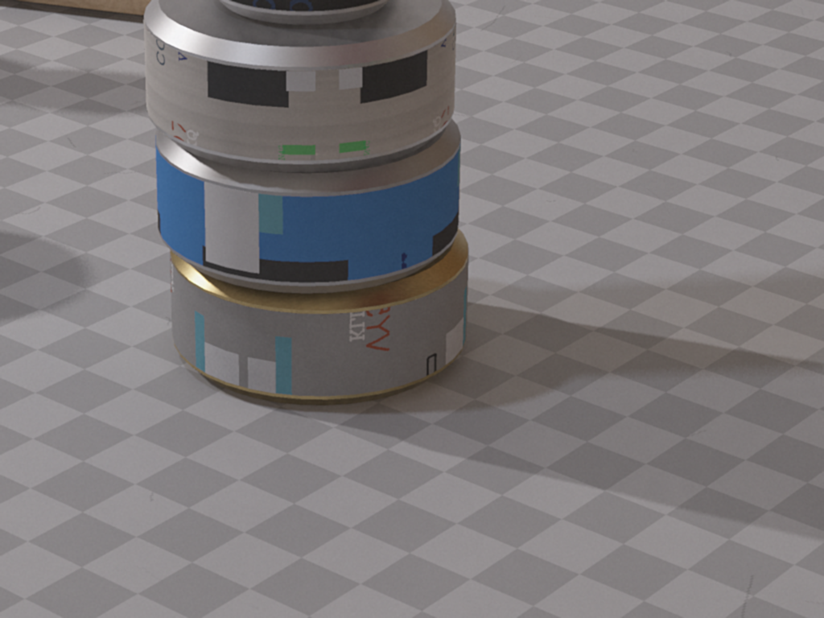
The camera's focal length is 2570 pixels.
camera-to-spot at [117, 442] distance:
0.689m
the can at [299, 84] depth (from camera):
0.664m
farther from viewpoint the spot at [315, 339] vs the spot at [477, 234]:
the spot at [477, 234]
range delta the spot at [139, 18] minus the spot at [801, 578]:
0.370m
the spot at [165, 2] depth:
0.694m
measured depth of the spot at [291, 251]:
0.684m
